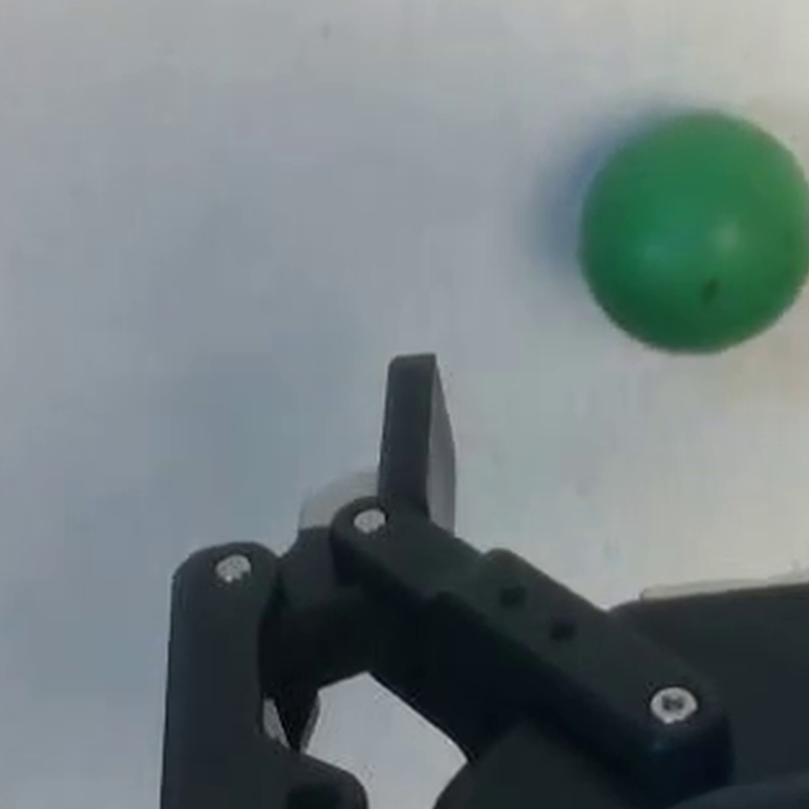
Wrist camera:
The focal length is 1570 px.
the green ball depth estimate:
11 in
